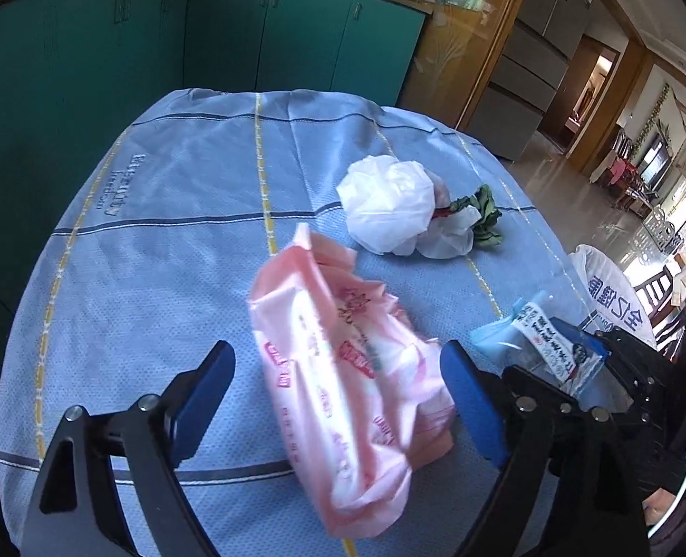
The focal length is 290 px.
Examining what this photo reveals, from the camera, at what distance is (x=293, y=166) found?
0.254 m

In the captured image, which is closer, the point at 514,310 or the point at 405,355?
the point at 405,355

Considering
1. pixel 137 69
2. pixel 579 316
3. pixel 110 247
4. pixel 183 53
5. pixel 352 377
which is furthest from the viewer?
pixel 183 53

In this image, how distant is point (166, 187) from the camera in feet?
0.660

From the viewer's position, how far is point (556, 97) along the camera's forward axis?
9.887 feet

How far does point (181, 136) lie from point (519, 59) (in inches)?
76.46

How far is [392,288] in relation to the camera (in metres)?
0.195

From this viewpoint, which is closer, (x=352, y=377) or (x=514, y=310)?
(x=352, y=377)

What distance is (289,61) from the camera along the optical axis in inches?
48.73

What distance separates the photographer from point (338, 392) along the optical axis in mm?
96

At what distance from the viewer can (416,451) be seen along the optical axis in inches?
4.31

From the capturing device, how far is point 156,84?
0.845m

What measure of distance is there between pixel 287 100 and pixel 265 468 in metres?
0.385

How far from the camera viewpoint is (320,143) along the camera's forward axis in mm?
287

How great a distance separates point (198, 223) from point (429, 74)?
1.567m

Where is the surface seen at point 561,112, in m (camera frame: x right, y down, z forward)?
(3.630, -2.657, 3.200)

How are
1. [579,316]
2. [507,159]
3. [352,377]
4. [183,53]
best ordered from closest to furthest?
1. [352,377]
2. [579,316]
3. [183,53]
4. [507,159]

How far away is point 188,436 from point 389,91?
187.6 cm

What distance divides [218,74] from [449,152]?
1493 millimetres

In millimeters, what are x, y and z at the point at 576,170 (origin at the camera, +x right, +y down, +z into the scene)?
(3169, -1403, 2804)

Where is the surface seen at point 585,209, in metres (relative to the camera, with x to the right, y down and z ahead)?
(2.259, -0.603, 1.962)

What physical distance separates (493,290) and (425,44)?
65.92 inches
